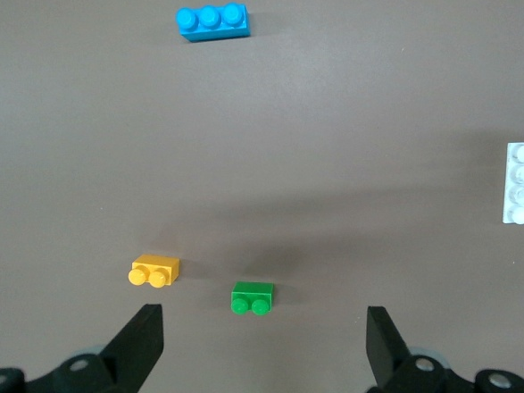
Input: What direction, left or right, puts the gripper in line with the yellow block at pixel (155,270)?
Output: Easy: left.
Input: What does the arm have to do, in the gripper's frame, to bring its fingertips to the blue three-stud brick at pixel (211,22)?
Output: The fingertips need to go 94 mm to the left, 250 mm up and 322 mm forward.
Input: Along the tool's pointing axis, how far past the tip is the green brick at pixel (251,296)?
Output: That'd be 363 mm.
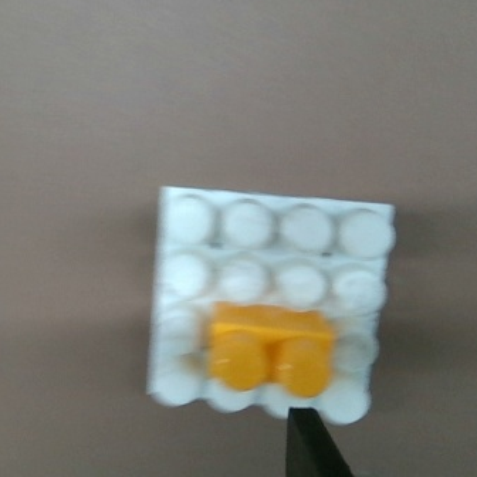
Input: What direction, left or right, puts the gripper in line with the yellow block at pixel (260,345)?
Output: Easy: right.
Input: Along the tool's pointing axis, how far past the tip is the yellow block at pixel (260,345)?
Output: That'd be 114 mm.
